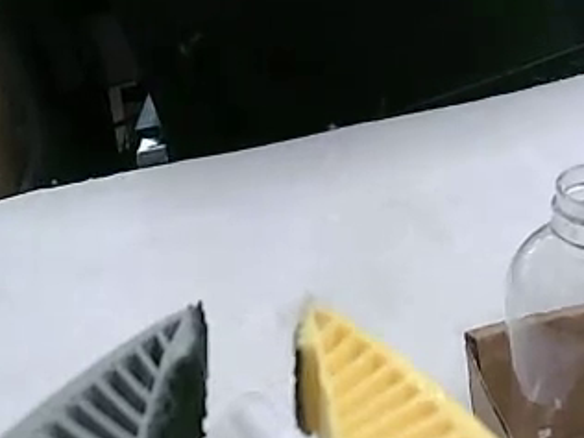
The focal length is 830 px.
**Question:** Figure out whether point (224, 8) or point (566, 328) is nearer the camera.
**Answer:** point (566, 328)

**Question:** Figure out whether point (231, 54) or point (6, 180) is nearer the camera.
**Answer:** point (231, 54)

**Question:** Figure out whether point (575, 431) or point (533, 167) is nearer the camera.
**Answer:** point (575, 431)

**Question:** distance from camera to point (254, 202) in meters? Digits only.
**Answer:** 0.422

